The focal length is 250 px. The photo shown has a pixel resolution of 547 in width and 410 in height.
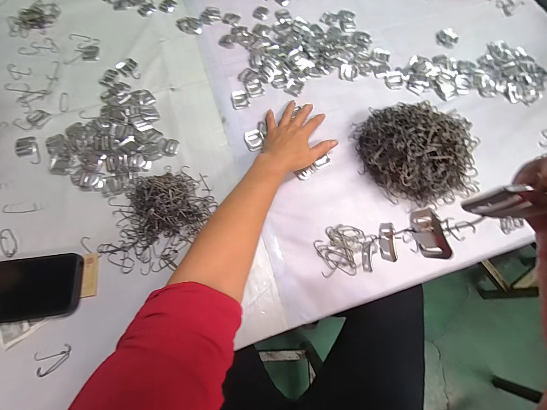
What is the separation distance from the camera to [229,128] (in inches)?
17.94

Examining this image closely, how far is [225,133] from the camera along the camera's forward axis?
17.84 inches

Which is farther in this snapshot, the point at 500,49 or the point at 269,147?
the point at 500,49

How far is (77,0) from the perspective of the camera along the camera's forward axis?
55.8 centimetres

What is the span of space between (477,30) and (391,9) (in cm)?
19.0

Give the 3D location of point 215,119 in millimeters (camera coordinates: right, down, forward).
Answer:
(-105, -154, 461)

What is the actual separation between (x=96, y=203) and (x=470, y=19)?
842 mm

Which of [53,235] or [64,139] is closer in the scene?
[53,235]

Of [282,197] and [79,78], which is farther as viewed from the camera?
[79,78]

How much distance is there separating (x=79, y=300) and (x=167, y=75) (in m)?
0.41

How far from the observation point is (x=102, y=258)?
37.3 cm

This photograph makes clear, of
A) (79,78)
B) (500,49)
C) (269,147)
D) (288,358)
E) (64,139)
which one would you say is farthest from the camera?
(288,358)

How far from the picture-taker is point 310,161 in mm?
408

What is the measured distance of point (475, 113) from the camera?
49.7 cm

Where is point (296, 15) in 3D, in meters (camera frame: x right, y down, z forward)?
(0.051, -0.418, 0.560)

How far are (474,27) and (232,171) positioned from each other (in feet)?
2.04

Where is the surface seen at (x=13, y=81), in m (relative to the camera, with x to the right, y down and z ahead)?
(-0.493, -0.234, 0.483)

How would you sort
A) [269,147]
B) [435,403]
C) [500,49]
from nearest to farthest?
[269,147] → [500,49] → [435,403]

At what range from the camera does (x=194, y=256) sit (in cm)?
23.8

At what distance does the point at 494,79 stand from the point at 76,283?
31.86 inches

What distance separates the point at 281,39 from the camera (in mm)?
529

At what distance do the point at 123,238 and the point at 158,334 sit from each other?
0.861ft

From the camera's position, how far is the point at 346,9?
57.4 centimetres
